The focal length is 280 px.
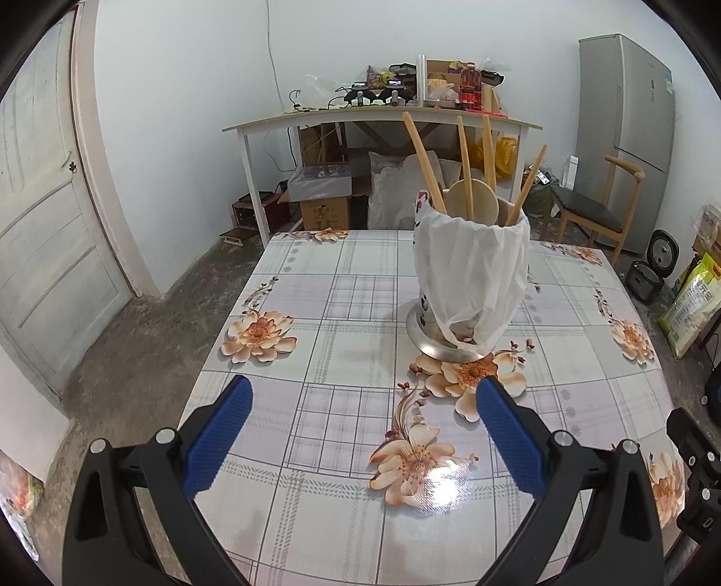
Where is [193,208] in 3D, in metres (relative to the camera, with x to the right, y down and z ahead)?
(-0.985, -0.557, 1.342)

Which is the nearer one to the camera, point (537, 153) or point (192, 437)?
point (192, 437)

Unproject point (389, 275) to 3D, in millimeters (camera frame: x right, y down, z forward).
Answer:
(45, -45, 430)

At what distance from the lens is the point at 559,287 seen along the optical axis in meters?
0.388

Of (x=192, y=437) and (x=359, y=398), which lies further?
(x=359, y=398)

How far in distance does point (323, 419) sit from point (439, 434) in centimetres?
11.4

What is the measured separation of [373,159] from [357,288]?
1.245 meters

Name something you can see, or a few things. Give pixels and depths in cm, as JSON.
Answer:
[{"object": "utensil holder", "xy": [468, 280], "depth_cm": 22.3}]

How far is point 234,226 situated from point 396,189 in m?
1.141

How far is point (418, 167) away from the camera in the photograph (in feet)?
4.418

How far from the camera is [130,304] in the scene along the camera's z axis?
1.196 metres

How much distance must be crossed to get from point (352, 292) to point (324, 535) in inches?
12.40

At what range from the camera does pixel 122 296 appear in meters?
1.156

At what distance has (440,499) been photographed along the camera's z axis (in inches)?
7.35

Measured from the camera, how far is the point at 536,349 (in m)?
0.300

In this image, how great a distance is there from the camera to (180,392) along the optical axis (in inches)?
31.32

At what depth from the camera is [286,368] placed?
0.307m

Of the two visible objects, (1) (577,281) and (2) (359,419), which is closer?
(2) (359,419)
